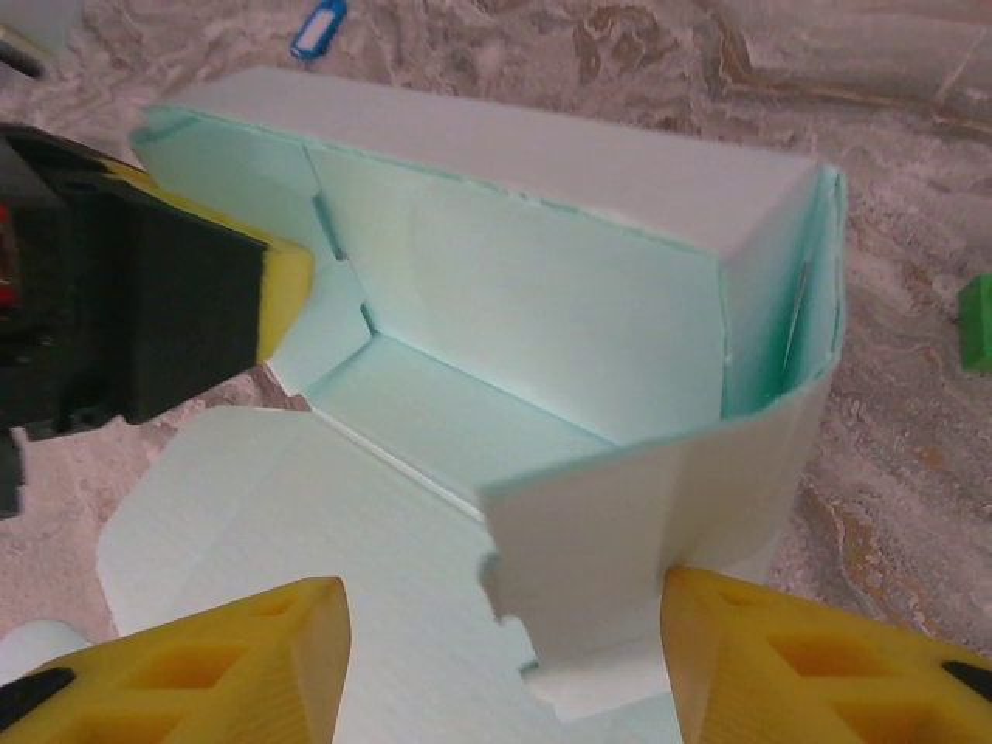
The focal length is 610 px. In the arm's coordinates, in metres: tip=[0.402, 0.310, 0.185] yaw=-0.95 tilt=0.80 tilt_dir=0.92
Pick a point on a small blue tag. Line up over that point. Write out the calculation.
Small blue tag: pixel (318, 25)
Going straight down, the gripper lands at: (621, 580)
Gap right in the picture ≈ -0.156 m
Gap up in the picture ≈ 0.322 m
Picture right, in the arm's axes = (cos(yaw), sin(yaw)) = (cos(-0.95), sin(-0.95)) = (0.582, -0.813)
Picture up, in the arm's axes = (-sin(yaw), cos(yaw)) = (0.813, 0.582)
Move = gap right × picture right + gap up × picture up = -0.156 × (0.582, -0.813) + 0.322 × (0.813, 0.582) = (0.171, 0.314) m
New position = tip + move = (0.402, 0.310) + (0.171, 0.314) = (0.573, 0.624) m
Distance to move = √(0.171² + 0.314²) = 0.358 m
Lined up already (within 0.02 m)? 0.358 ≥ 0.02, so no
